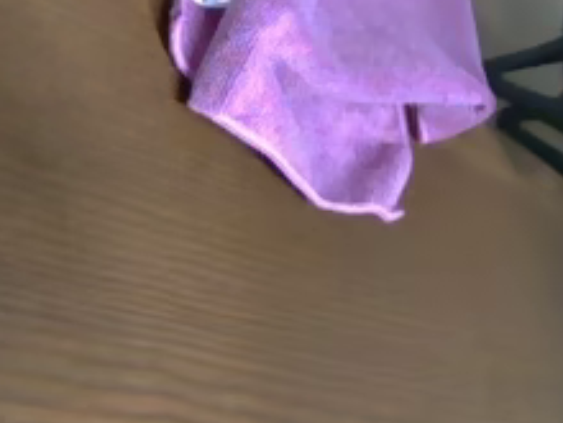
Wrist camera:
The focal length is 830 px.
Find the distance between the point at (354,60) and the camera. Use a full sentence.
The z-distance from the camera to the point at (354,60) is 15.2 inches.
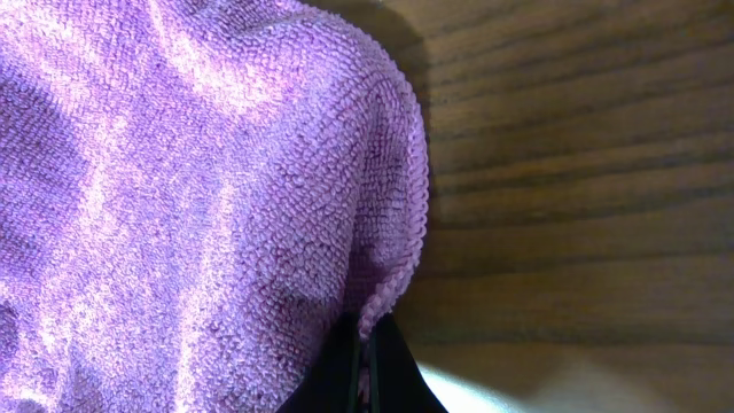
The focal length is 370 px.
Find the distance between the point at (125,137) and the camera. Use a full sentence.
The z-distance from the camera to the point at (125,137) is 4.8 inches.
